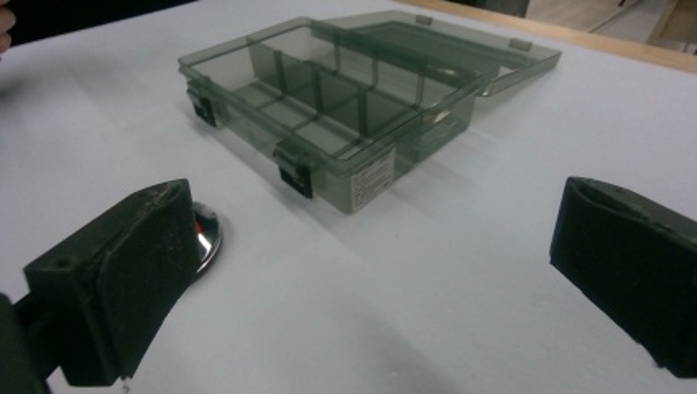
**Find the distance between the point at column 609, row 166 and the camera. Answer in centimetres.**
22 centimetres.

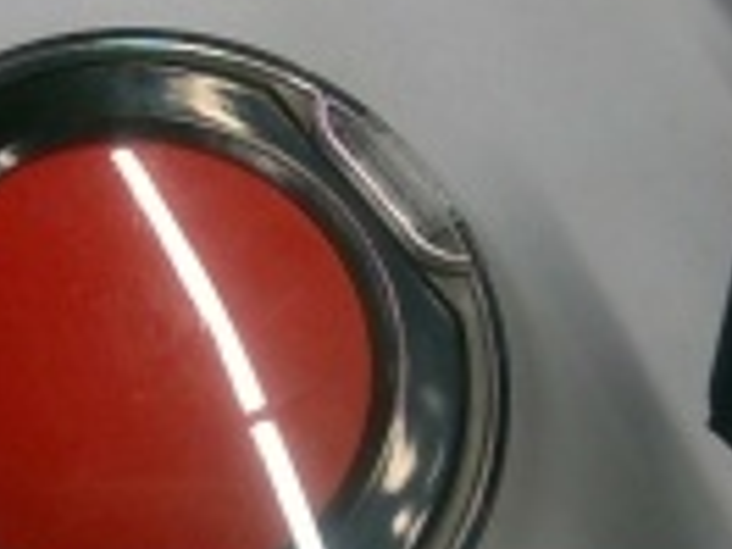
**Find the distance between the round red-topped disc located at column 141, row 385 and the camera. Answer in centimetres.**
10 centimetres.

